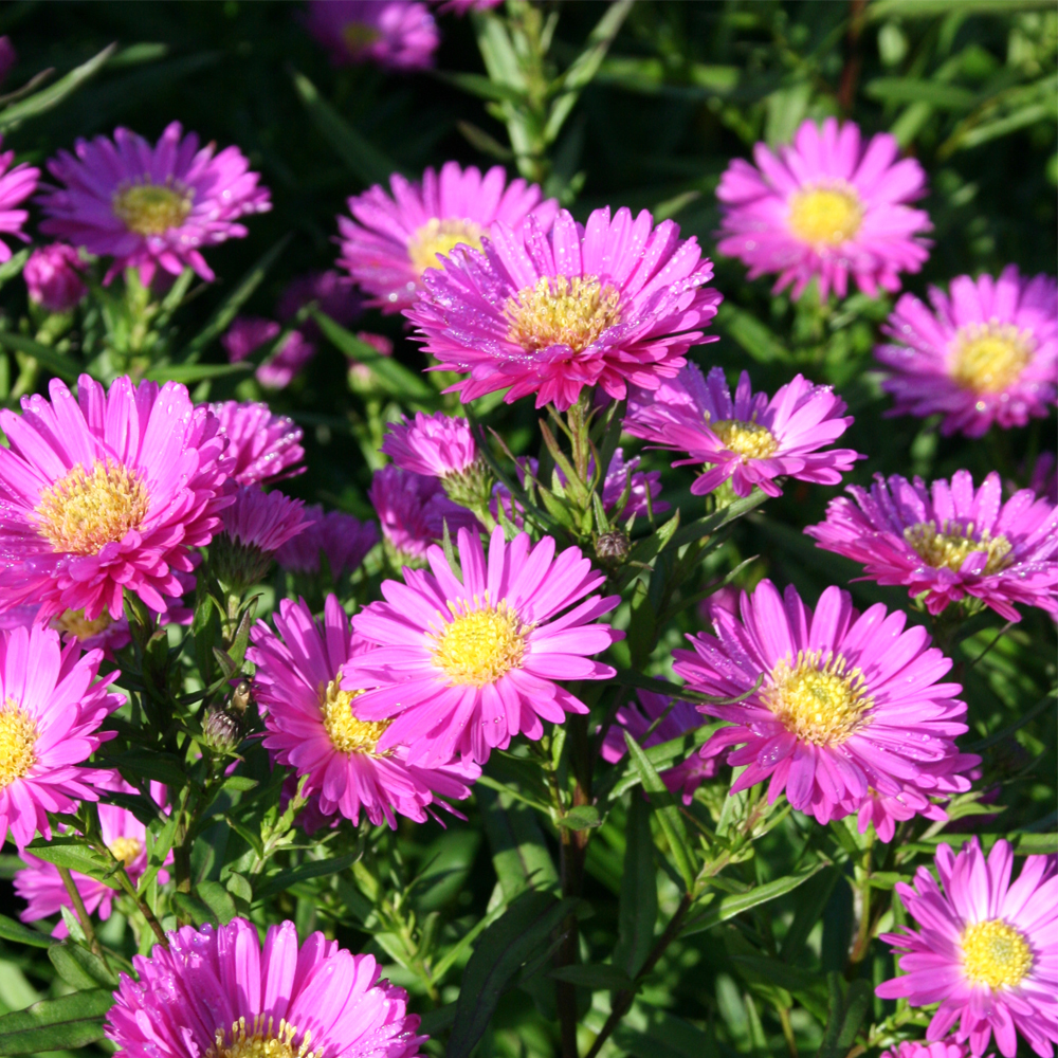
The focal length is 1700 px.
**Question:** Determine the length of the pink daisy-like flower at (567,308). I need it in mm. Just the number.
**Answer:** 34

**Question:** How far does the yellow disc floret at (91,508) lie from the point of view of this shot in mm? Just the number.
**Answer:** 189

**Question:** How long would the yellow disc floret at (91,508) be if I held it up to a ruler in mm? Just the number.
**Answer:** 13

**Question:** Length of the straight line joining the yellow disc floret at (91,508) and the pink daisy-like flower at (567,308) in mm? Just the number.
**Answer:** 58

